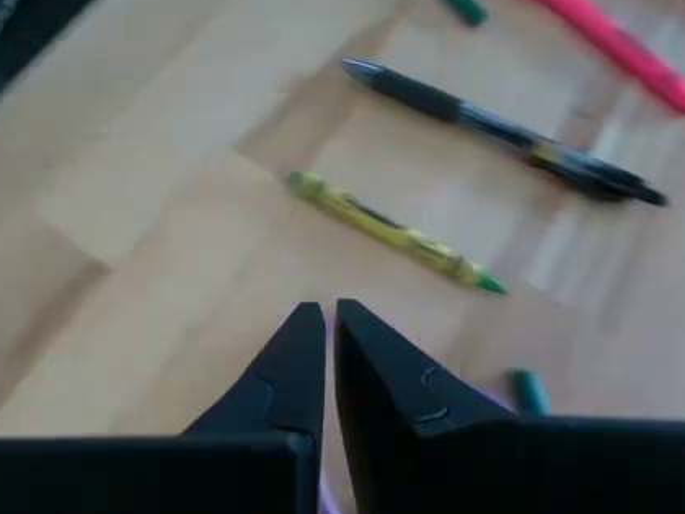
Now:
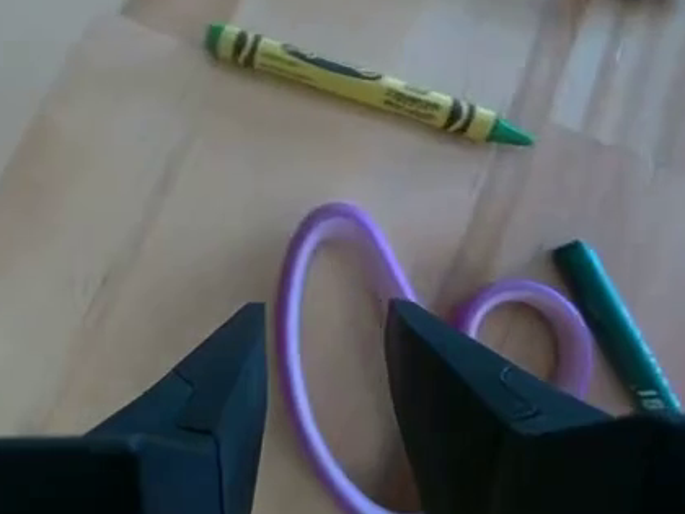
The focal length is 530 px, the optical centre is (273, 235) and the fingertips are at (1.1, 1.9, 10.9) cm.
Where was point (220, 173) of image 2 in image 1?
[283, 274]
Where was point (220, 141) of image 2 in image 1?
[287, 251]
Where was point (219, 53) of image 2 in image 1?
[297, 191]
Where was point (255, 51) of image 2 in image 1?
[324, 195]
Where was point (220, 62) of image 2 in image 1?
[297, 197]
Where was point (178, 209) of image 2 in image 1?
[247, 293]
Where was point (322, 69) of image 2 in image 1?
[367, 216]
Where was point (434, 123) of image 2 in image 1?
[438, 267]
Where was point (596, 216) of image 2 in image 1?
[546, 354]
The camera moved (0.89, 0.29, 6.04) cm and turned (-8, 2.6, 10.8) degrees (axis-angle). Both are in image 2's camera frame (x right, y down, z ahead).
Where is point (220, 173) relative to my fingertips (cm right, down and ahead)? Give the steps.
In image 1: (283, 274)
Lens distortion: small
Corrected for the turn = (283, 274) rotated by (8, -2.6, -10.8) degrees = (259, 200)
Shift in x = 259 - 220 = 39 px
Pixels from centre = 259 - 273 = -14 px
Depth = (focal length · move right - pixels from centre · move ahead) / shift = (530 · 0.89 - (-14) · 6.04) / 39 = (471.7 - (-84.56)) / 39 = 556.26 / 39 = 14.3 cm
Right of the camera = (x - centre x) · depth / focal length = (220 - 273) · 14.3 / 530 = -1.4 cm
Down from the camera = (y - centre y) · depth / focal length = (173 - 235) · 14.3 / 530 = -1.7 cm
From the fingertips = (right, down, depth) - fingertips = (-1.4, -1.7, 14.3) - (1.1, 1.9, 10.9) = (-2.5, -3.6, 3.4) cm
If I closed now, would that point be between the fingertips? no
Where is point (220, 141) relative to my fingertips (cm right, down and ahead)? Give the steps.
In image 1: (287, 251)
Lens distortion: small
Corrected for the turn = (287, 251) rotated by (8, -2.6, -10.8) degrees = (259, 177)
Shift in x = 259 - 220 = 39 px
Pixels from centre = 259 - 273 = -14 px
Depth = (focal length · move right - pixels from centre · move ahead) / shift = (530 · 0.89 - (-14) · 6.04) / 39 = (471.7 - (-84.56)) / 39 = 556.26 / 39 = 14.3 cm
Right of the camera = (x - centre x) · depth / focal length = (220 - 273) · 14.3 / 530 = -1.4 cm
Down from the camera = (y - centre y) · depth / focal length = (141 - 235) · 14.3 / 530 = -2.5 cm
From the fingertips = (right, down, depth) - fingertips = (-1.4, -2.5, 14.3) - (1.1, 1.9, 10.9) = (-2.5, -4.4, 3.4) cm
If I closed now, would that point be between the fingertips? no
